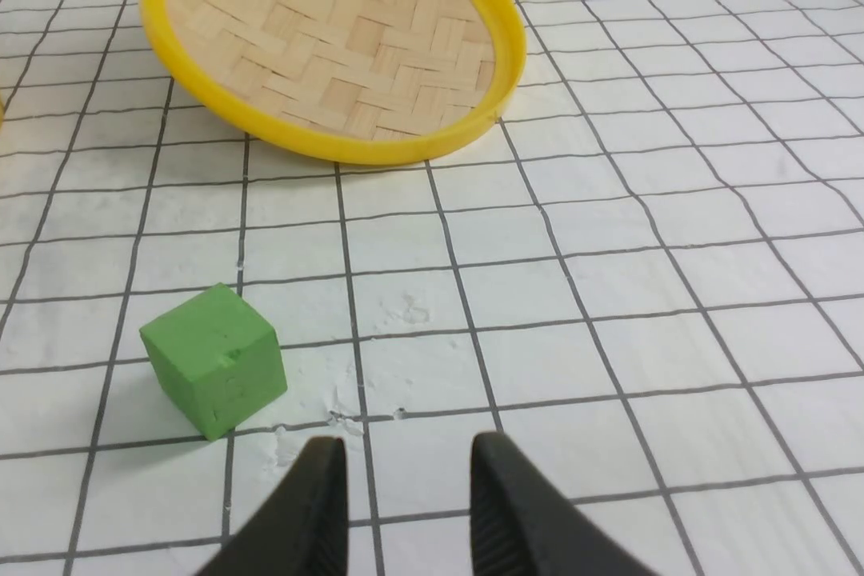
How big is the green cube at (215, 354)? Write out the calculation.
Physical size ≈ 4.6 cm
Endpoints: (183, 304), (253, 412)
Apparent size = sqrt((253 - 183)^2 + (412 - 304)^2) = 129 px
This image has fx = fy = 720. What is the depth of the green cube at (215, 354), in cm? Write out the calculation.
Depth = focal length * physical size / apparent size = 720 * 4.6 / 129 = 25.7 cm
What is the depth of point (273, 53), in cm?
43.1
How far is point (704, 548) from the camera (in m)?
0.22
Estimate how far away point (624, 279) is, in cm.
31.3
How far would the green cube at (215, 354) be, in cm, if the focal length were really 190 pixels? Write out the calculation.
Depth = focal length * physical size / apparent size = 190 * 4.6 / 129 = 6.8 cm
